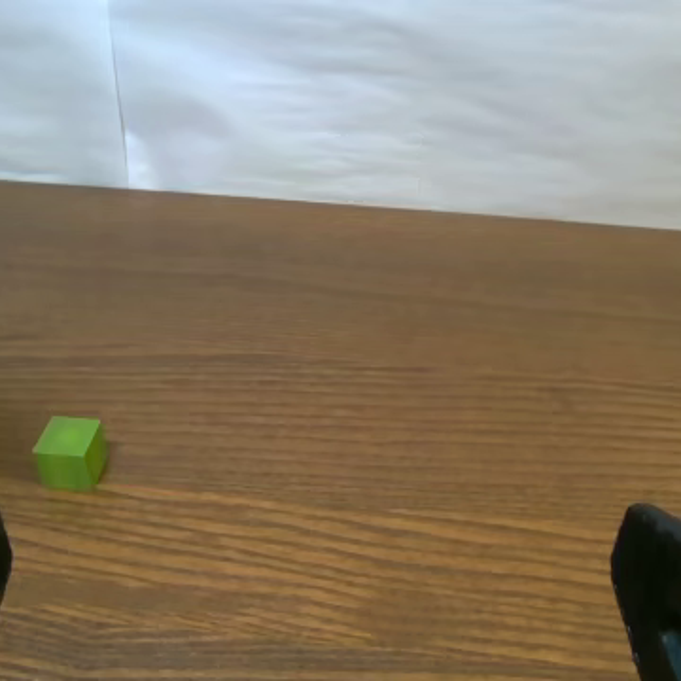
> Please work out how wide the green cube is. No need to be exact.
34 mm.
> So how far away from us is the green cube in this picture? No need to be exact.
312 mm.
